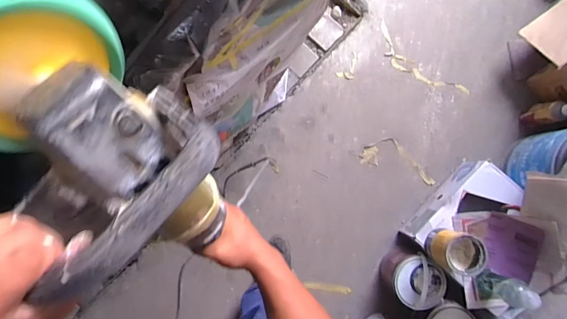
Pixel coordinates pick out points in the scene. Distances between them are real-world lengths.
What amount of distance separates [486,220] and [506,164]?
0.31 m

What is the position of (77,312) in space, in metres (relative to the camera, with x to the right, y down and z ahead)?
(-0.764, 0.568, 1.310)

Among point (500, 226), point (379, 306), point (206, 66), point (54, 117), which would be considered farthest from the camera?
point (379, 306)

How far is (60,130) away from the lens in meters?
0.24

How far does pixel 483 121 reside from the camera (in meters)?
1.31

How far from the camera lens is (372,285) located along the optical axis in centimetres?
126.0

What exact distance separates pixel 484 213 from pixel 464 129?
14.15 inches

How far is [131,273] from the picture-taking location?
130.0cm

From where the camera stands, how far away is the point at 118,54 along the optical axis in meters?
0.34

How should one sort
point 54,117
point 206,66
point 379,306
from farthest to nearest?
point 379,306, point 206,66, point 54,117

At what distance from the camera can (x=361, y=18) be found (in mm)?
1275

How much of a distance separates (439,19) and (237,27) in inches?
40.38

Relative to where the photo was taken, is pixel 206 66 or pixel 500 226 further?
pixel 500 226

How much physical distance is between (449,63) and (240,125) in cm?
82.4

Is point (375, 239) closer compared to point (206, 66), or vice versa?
point (206, 66)

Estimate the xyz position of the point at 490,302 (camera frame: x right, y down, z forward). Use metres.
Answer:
(0.633, 0.434, 1.079)

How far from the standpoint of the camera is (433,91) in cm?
128.9

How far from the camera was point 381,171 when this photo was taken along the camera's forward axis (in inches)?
50.78

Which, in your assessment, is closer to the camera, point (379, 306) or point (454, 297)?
point (454, 297)

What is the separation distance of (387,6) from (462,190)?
70.4 centimetres

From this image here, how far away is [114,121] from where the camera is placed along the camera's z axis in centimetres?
26.2

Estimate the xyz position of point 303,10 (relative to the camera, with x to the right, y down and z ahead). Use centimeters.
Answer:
(4.3, -31.6, 75.1)

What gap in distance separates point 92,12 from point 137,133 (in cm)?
11.8
